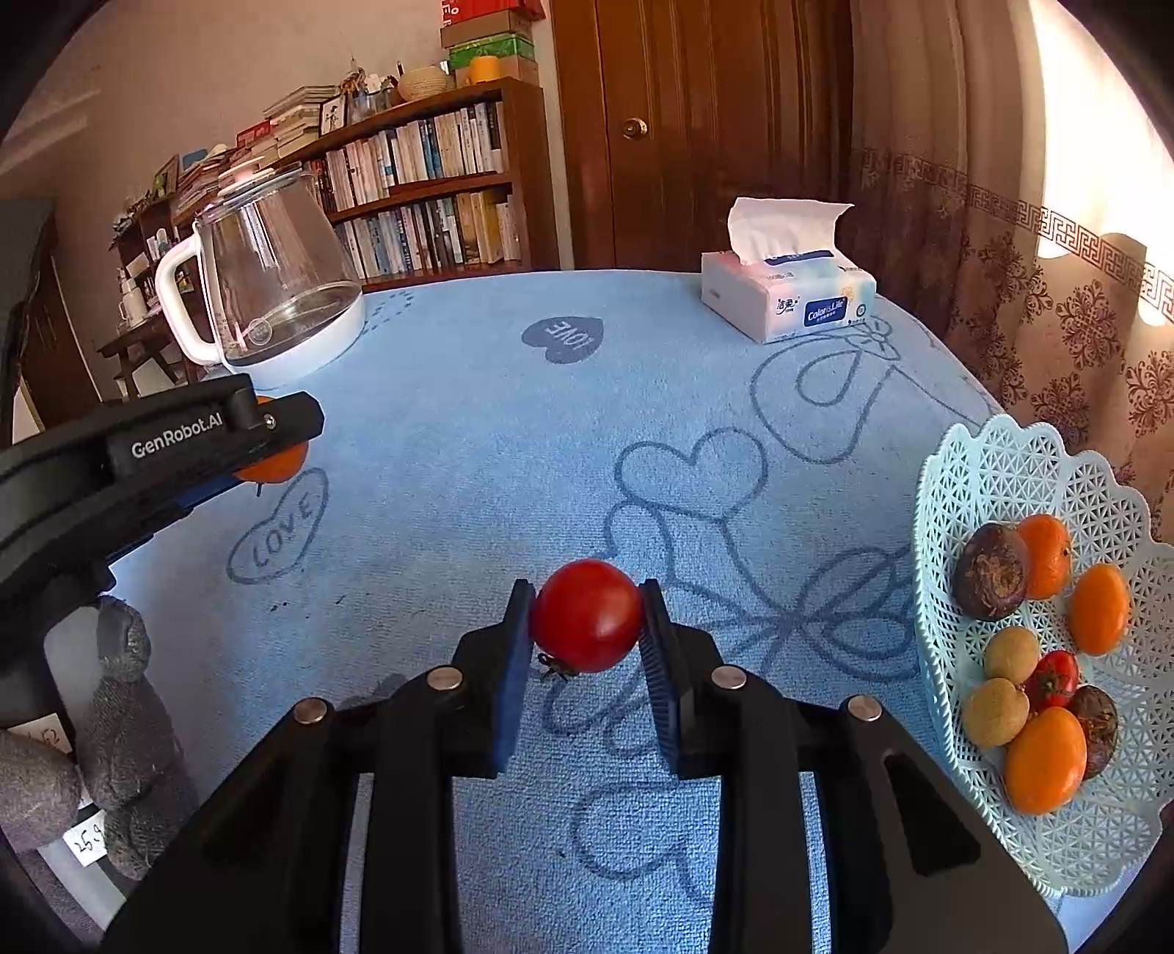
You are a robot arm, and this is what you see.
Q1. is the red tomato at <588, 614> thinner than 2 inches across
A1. yes

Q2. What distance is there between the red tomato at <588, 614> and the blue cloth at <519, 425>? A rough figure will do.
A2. 6 inches

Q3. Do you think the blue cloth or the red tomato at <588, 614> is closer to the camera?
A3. the red tomato

